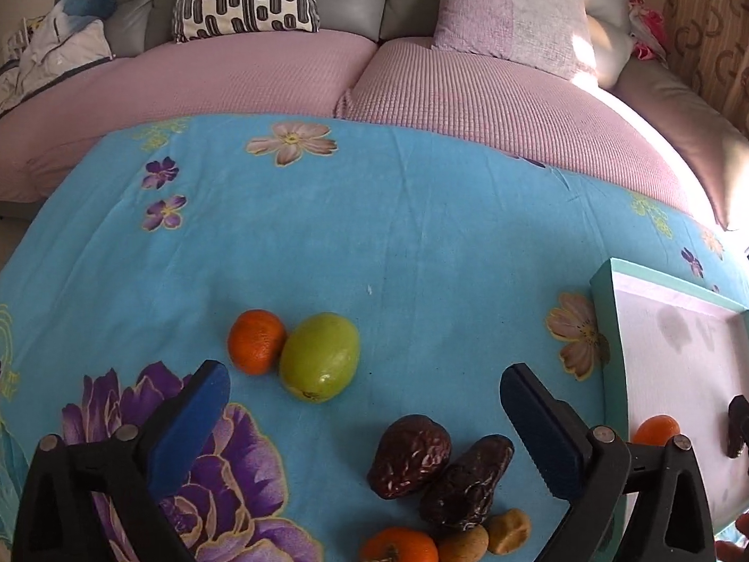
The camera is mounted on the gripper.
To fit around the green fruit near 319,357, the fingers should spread 1.5 in.
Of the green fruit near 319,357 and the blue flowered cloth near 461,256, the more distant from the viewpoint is the blue flowered cloth.
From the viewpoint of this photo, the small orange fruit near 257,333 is 6.3 in away.
